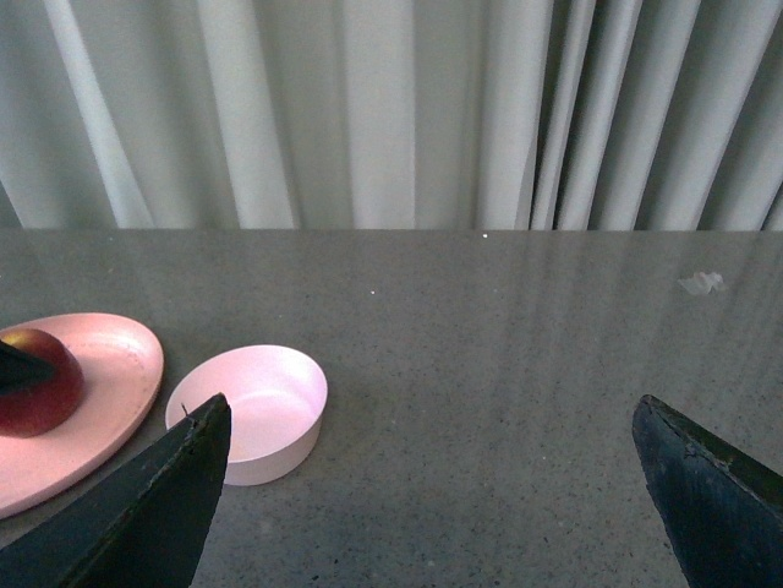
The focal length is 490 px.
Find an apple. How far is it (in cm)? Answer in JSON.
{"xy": [33, 409], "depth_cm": 37.3}
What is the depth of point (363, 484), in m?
0.36
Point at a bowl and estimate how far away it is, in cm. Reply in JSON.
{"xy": [273, 386], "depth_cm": 43.2}
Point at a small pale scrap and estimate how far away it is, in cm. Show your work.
Pixel: (702, 282)
Edge pixels: (679, 283), (724, 283)
Size in the image = 724 - 679 = 45 px
Real size ~ 5.6 cm
Distance from the camera = focal length * real size / size in the image = 490 * 5.6 / 45 = 61.0 cm
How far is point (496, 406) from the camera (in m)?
0.42
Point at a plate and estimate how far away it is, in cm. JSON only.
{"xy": [118, 352], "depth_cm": 48.0}
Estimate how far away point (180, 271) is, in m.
0.62
